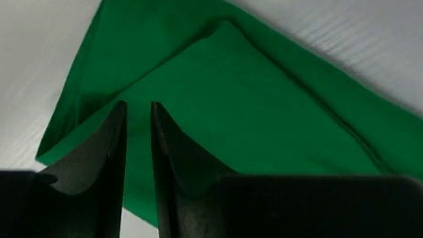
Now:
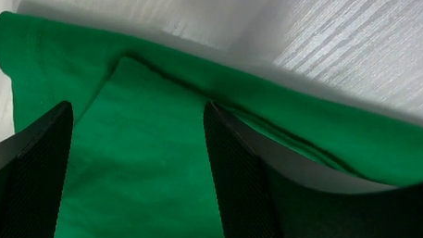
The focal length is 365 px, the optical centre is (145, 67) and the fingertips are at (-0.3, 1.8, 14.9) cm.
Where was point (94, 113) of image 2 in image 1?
[169, 68]
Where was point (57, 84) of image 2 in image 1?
[143, 34]
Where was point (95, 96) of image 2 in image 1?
[179, 52]
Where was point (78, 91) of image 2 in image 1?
[159, 44]
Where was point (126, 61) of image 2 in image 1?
[227, 25]
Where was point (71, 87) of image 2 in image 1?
[155, 39]
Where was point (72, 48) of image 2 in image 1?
[182, 2]
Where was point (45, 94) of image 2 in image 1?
[124, 42]
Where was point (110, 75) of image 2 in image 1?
[208, 34]
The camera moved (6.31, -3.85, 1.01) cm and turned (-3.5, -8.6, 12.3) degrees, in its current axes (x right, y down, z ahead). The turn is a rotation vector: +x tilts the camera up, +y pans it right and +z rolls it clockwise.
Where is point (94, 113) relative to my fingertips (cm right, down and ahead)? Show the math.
Same point in image 1: (169, 68)
Lens distortion: small
With the camera's turn undone = (169, 68) rotated by (3.5, 8.6, -12.3) degrees = (222, 34)
Disparity in x = 222 - 94 = 128 px
Pixels from centre = 222 - 145 = 77 px
Depth = (focal length * move right - pixels from centre * move ahead) / disparity = (365 * 6.31 - 77 * 1.01) / 128 = (2303.15 - 77.77) / 128 = 2225.38 / 128 = 17.4 cm
Right of the camera = (x - centre x) * depth / focal length = (94 - 145) * 17.4 / 365 = -2.4 cm
Down from the camera = (y - centre y) * depth / focal length = (113 - 67) * 17.4 / 365 = 2.2 cm
From the fingertips = (right, down, depth) - fingertips = (-2.4, 2.2, 17.4) - (-0.3, 1.8, 14.9) = (-2.1, 0.4, 2.5) cm
Would closing now pinch that exact spot? no
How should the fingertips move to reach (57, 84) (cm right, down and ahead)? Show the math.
Same point in image 1: (143, 34)
Lens distortion: small
With the camera's turn undone = (143, 34) rotated by (3.5, 8.6, -12.3) degrees = (188, 6)
Disparity in x = 188 - 57 = 131 px
Pixels from centre = 188 - 145 = 43 px
Depth = (focal length * move right - pixels from centre * move ahead) / disparity = (365 * 6.31 - 43 * 1.01) / 131 = (2303.15 - 43.43) / 131 = 2259.72 / 131 = 17.2 cm
Right of the camera = (x - centre x) * depth / focal length = (57 - 145) * 17.2 / 365 = -4.1 cm
Down from the camera = (y - centre y) * depth / focal length = (84 - 67) * 17.2 / 365 = 0.8 cm
From the fingertips = (right, down, depth) - fingertips = (-4.1, 0.8, 17.2) - (-0.3, 1.8, 14.9) = (-3.8, -1.0, 2.3) cm
Would closing now pinch that exact spot? no
